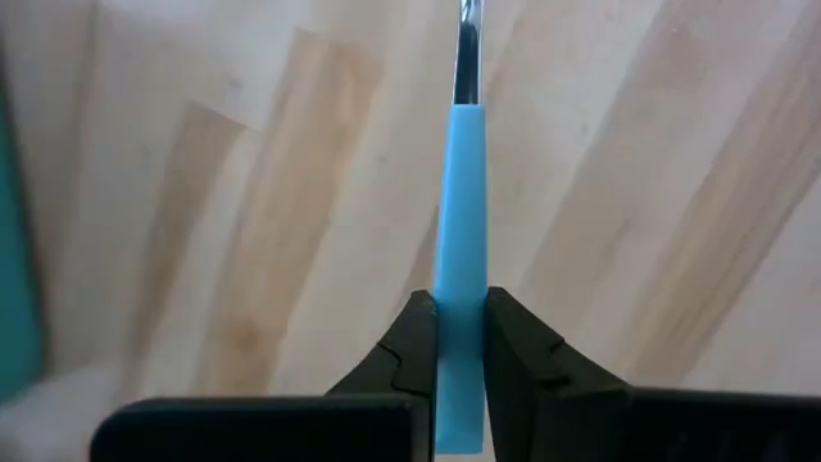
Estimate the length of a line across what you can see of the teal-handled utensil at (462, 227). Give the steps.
Actual size ≈ 1.0 cm
Opposite edges: (439, 227), (485, 227)
Apparent size = 485 − 439 = 46 px
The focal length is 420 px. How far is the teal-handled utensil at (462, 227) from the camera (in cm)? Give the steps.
Distance = focal length × actual size ÷ apparent size = 420 × 1.0 ÷ 46 = 9.1 cm
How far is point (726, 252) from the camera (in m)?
0.162
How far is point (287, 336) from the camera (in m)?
0.208
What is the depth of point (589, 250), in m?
0.172
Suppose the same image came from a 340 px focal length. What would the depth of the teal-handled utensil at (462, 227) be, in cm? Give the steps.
Distance = focal length × actual size ÷ apparent size = 340 × 1.0 ÷ 46 = 7.4 cm
